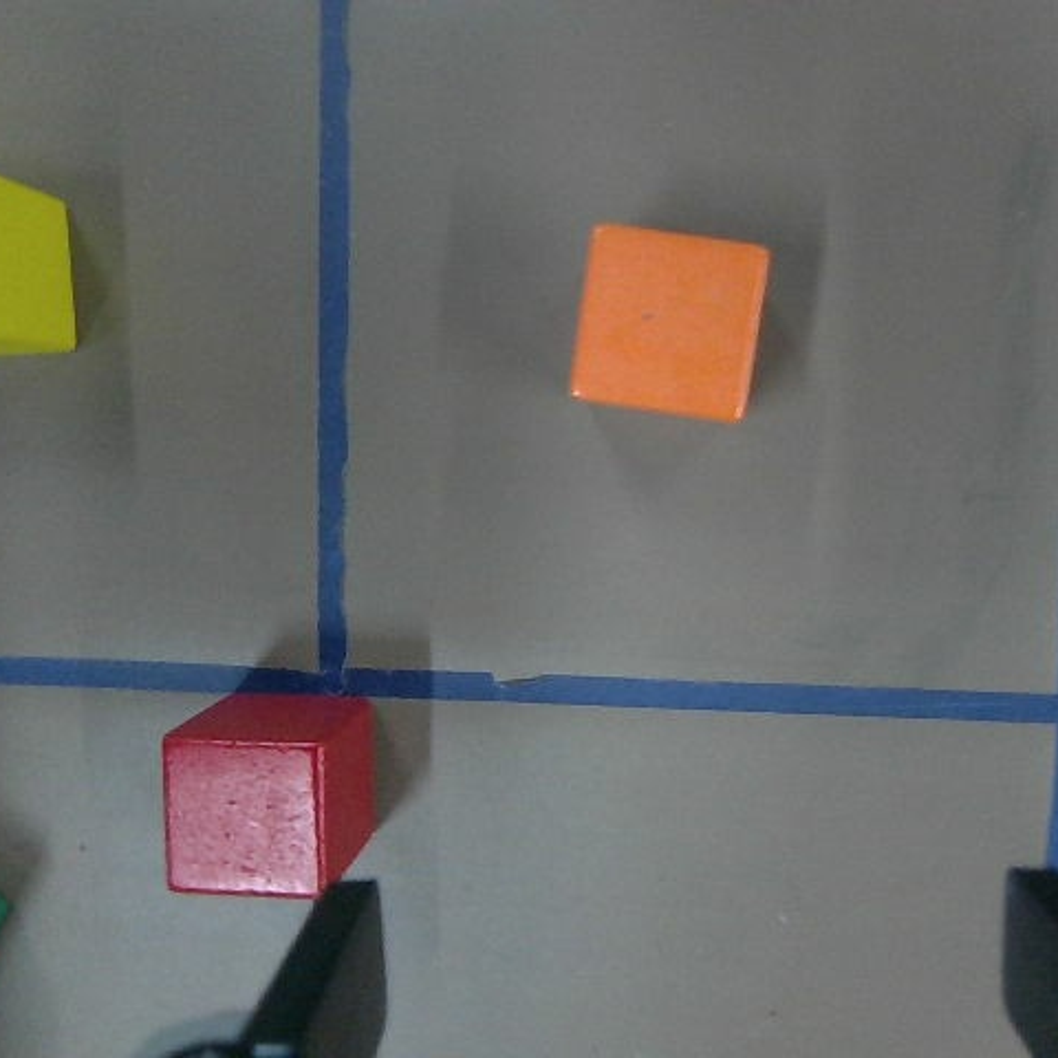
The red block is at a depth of 300 millimeters.
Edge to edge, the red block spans 63 millimeters.
